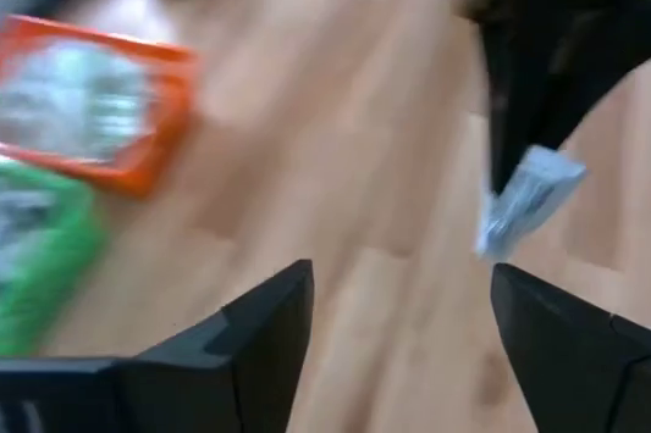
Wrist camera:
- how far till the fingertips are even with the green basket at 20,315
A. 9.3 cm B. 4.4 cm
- A. 9.3 cm
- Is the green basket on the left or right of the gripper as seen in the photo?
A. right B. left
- B. left
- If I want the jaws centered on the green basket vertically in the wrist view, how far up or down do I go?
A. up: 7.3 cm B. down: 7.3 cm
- B. down: 7.3 cm
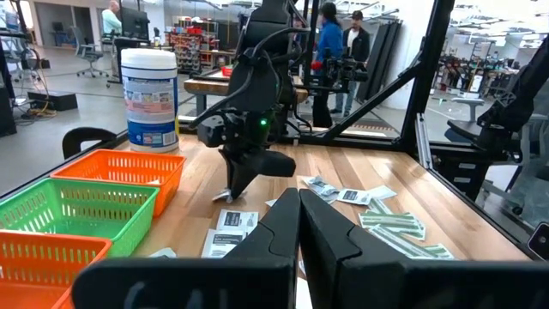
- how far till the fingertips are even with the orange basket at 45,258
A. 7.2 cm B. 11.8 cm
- B. 11.8 cm
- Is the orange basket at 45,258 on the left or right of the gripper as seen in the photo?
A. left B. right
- A. left
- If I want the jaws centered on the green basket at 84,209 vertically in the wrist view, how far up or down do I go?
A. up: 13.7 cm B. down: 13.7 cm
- B. down: 13.7 cm
